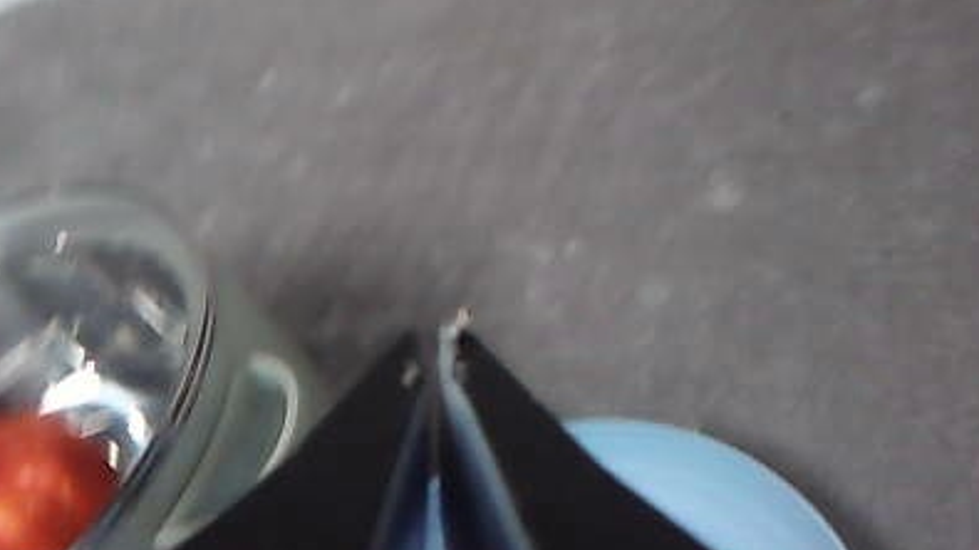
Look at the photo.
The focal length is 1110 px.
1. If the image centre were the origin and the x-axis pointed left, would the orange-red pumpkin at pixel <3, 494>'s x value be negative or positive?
positive
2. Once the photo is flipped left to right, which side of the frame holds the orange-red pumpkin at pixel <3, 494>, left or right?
right
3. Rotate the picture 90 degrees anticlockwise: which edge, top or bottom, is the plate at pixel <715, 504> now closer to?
top
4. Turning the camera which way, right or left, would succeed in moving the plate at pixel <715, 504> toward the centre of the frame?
right
